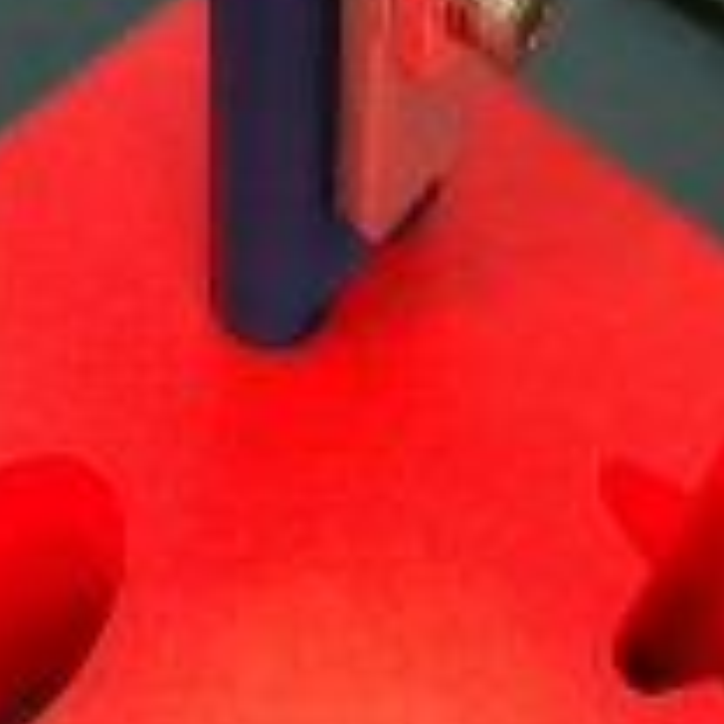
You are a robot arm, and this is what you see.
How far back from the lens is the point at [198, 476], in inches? 5.7 inches
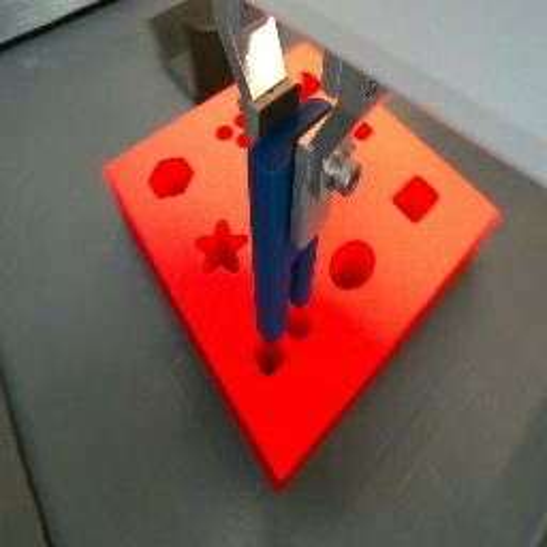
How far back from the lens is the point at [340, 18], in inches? 2.9 inches
